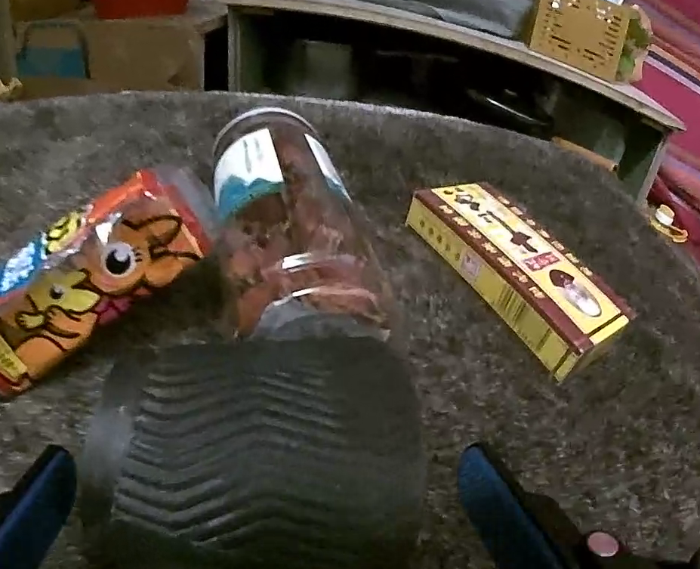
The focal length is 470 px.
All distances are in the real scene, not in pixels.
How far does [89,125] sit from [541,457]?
34.2 centimetres

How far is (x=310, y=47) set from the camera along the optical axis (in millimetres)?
734

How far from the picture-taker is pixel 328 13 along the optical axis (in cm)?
60.8

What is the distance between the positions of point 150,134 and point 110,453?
26.2 centimetres

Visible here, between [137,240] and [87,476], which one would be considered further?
[137,240]

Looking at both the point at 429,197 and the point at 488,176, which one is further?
the point at 488,176

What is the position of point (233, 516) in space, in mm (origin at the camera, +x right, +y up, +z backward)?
(-21, -45, -81)

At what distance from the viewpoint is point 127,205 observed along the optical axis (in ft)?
0.431

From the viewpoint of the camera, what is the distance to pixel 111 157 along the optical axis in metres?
0.262

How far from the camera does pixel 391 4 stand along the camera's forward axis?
69.2 centimetres

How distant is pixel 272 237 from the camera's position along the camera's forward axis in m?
0.154

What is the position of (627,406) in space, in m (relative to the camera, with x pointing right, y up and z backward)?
(0.131, -0.052, -0.182)

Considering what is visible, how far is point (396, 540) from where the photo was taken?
0.088m

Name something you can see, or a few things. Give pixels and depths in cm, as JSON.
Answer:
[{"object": "yellow-and-maroon rectangular carton", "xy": [520, 279], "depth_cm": 20.3}, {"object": "ribbed zigzag sleeve", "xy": [263, 464], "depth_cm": 8.7}]

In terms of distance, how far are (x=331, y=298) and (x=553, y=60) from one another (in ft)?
2.307

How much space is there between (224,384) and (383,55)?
2.698 feet

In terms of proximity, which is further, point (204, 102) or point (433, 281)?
point (204, 102)

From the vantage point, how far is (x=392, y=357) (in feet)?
0.411
